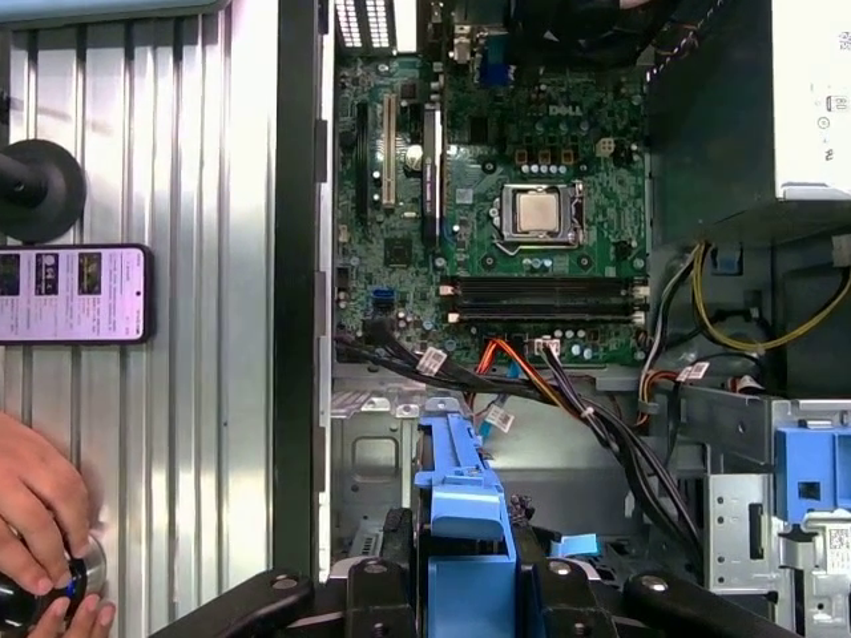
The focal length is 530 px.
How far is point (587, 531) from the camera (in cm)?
42.4
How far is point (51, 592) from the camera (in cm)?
38.2
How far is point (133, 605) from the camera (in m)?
0.42
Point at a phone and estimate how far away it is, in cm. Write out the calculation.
Location: (87, 295)
Endpoints: (77, 246), (77, 343)
Span in pixels = 343 - 246 = 97 px
Physical span: about 7.7 cm
Distance = focal length * physical span / span in pixels = 530 * 7.7 / 97 = 42.1 cm
